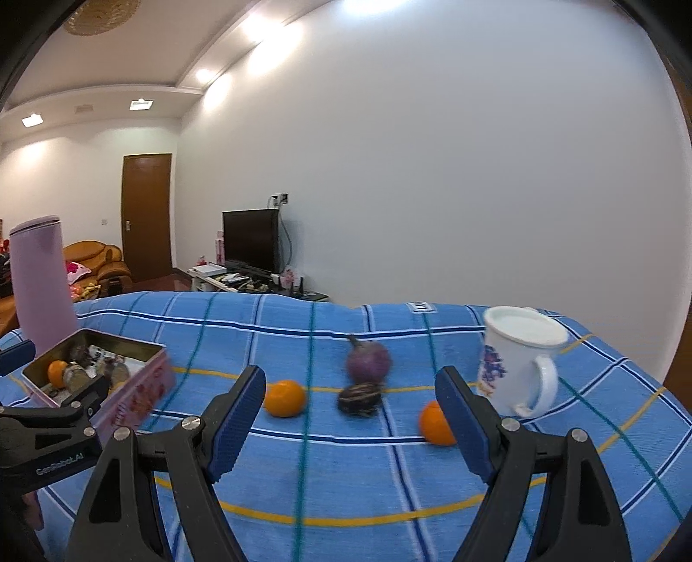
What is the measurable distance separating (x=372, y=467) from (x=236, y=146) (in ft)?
8.861

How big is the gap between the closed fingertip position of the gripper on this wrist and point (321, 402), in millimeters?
155

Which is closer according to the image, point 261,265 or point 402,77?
point 402,77

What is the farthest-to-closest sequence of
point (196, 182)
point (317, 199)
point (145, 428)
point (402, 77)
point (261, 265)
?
point (196, 182) > point (261, 265) > point (317, 199) > point (402, 77) > point (145, 428)

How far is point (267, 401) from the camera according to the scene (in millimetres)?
234

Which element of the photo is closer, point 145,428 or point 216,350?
point 145,428

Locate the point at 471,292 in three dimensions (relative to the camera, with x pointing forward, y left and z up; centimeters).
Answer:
(113.9, -56.2, 2.6)

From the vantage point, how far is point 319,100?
4.619 ft

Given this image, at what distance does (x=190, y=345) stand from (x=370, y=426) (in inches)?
10.20

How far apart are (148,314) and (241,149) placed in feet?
7.579

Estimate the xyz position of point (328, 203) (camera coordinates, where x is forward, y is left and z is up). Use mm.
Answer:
(1545, 127, 573)

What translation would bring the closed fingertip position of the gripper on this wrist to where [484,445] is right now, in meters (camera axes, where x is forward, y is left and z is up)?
(-0.062, -0.042, -0.010)

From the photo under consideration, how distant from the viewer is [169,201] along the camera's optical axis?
11.174 feet

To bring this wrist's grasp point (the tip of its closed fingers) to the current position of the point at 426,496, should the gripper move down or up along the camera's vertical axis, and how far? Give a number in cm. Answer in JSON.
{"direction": "down", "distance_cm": 11.0}

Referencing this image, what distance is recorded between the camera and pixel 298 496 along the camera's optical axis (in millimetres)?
151

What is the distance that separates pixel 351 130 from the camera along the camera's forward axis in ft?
4.351

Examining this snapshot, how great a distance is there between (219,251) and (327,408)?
2475 mm

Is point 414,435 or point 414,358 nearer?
point 414,435

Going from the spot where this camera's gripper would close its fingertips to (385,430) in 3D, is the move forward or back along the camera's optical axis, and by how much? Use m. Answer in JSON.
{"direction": "forward", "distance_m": 0.095}

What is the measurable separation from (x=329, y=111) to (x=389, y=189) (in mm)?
719

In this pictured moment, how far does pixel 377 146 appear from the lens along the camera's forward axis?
1258 mm

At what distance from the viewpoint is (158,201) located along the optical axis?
325.4 centimetres

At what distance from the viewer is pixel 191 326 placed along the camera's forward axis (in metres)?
0.333

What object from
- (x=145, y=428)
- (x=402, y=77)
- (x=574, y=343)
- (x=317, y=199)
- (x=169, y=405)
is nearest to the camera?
(x=145, y=428)

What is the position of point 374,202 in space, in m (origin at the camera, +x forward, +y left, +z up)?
(1.353, -0.133, 0.507)

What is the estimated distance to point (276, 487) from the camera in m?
0.156

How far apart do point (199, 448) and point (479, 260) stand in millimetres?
1219
